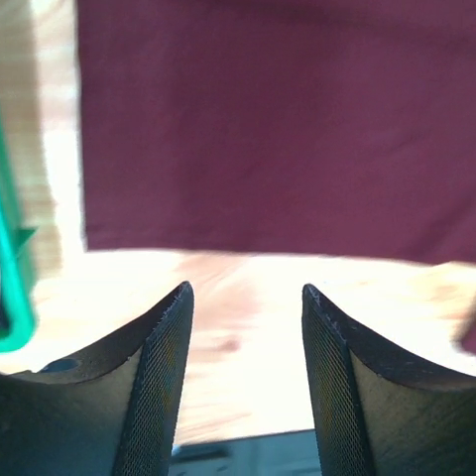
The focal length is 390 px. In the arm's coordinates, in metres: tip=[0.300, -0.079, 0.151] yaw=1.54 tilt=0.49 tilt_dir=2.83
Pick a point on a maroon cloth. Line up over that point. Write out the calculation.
Maroon cloth: pixel (365, 128)
Spot straight below the gripper: (219, 193)
Error right in the image ≈ 0.108 m
Error up in the image ≈ 0.045 m
Image right, in the arm's axes = (cos(yaw), sin(yaw)) = (cos(1.54), sin(1.54)) = (0.031, 1.000)
Image up, in the arm's axes = (-sin(yaw), cos(yaw)) = (-1.000, 0.031)
Move = error right · image right + error up · image up = 0.108 · (0.031, 1.000) + 0.045 · (-1.000, 0.031) = (-0.042, 0.109) m
Target = tip + move = (0.300, -0.079) + (-0.042, 0.109) = (0.258, 0.030) m
Length of the move = √((-0.042)² + 0.109²) = 0.117 m
Lined up before moving (within 0.02 m)? 0.117 ≥ 0.02, so no
